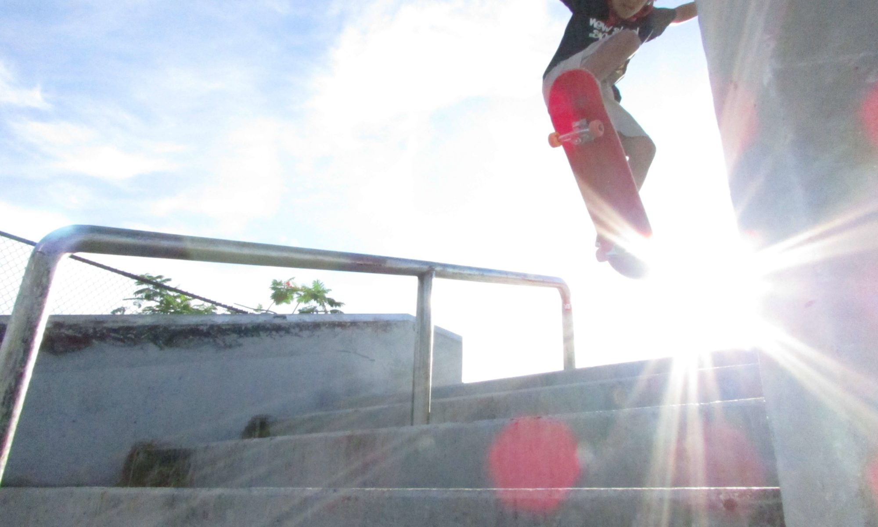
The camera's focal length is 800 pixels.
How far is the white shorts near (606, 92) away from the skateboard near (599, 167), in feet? 1.3
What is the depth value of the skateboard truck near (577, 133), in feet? 9.1
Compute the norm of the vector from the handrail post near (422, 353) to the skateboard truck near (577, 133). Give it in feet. 3.1
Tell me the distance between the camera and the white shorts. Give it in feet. 10.0
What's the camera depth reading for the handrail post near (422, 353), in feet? 9.0
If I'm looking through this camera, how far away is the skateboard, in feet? 9.3
